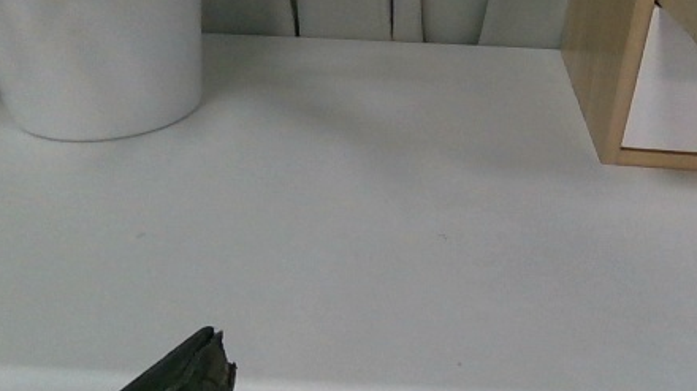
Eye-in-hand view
<question>I need to center on the spot at (x=83, y=22). Shift left or right?</question>
<answer>Left</answer>
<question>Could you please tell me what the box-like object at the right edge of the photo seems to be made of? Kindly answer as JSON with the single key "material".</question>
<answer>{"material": "wood"}</answer>
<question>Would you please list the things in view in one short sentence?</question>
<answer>There is a white rounded object, part of a wooden box-like object, a pale surface, a greyish panelled backdrop and a dark gripper tip.</answer>
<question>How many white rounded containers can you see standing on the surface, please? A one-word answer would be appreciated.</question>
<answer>One</answer>
